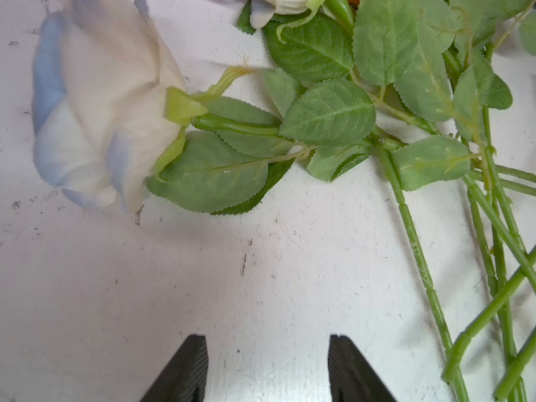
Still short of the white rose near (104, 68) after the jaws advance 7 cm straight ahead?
no

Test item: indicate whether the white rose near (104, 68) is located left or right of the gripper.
left

